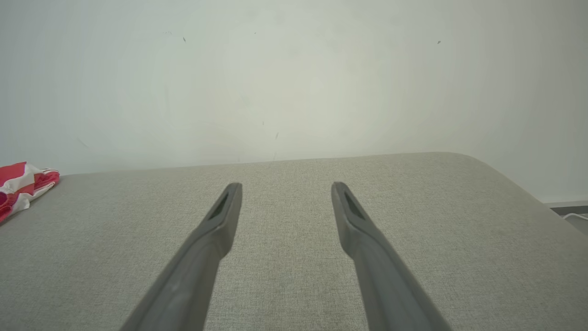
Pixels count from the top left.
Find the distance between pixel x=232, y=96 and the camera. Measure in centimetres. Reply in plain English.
It's about 54.3 centimetres away.
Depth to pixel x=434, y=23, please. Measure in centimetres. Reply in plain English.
Roughly 46.0 centimetres from the viewpoint.
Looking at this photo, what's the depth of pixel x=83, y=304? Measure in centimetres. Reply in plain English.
It's roughly 21.2 centimetres from the lens.
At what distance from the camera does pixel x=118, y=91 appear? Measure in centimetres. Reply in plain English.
54.2 centimetres.
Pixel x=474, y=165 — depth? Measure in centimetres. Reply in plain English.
That's 40.9 centimetres.
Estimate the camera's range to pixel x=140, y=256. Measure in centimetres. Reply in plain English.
Roughly 25.5 centimetres from the viewpoint.
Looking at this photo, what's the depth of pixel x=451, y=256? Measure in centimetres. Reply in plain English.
Estimated at 23.7 centimetres.
